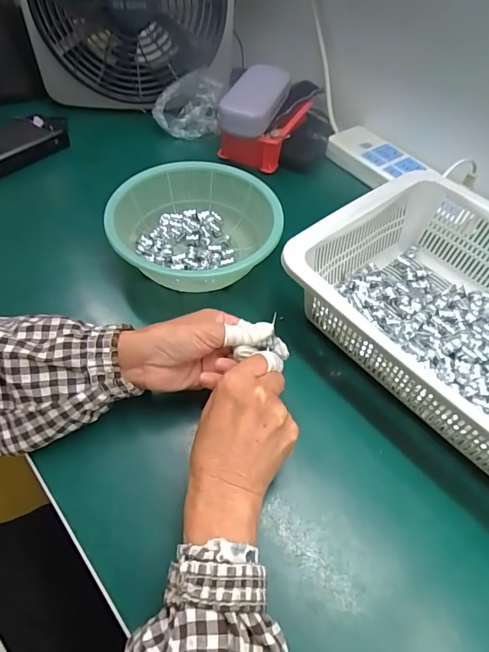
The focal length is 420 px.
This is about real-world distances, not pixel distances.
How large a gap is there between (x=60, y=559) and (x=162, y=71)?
72.2cm

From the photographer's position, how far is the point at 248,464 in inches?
10.95

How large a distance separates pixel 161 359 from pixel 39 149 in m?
0.47

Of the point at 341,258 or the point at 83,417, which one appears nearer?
the point at 83,417

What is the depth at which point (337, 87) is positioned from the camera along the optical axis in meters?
0.69

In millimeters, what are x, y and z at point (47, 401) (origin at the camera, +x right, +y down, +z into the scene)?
(-152, 58, 317)

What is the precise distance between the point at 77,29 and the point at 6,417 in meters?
0.61

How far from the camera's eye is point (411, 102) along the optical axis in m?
0.68

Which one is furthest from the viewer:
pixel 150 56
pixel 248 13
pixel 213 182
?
pixel 248 13

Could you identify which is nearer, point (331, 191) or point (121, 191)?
point (121, 191)

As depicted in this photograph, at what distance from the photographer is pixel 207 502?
0.884 feet

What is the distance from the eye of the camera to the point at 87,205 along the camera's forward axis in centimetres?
59.4

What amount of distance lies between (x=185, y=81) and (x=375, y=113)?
0.33 meters

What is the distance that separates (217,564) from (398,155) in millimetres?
589

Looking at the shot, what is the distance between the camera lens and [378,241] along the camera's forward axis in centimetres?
48.8

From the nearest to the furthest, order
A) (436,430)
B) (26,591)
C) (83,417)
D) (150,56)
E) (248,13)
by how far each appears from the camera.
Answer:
(83,417)
(436,430)
(26,591)
(150,56)
(248,13)

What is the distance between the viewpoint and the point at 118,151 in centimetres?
66.3

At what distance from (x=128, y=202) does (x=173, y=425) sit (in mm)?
271

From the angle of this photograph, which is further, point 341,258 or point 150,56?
point 150,56

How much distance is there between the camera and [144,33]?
0.63 m

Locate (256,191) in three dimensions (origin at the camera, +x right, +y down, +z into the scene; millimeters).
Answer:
(14, -163, 504)

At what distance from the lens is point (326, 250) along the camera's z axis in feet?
1.37

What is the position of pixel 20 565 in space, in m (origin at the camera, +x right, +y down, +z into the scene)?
(-0.237, 0.254, 0.436)
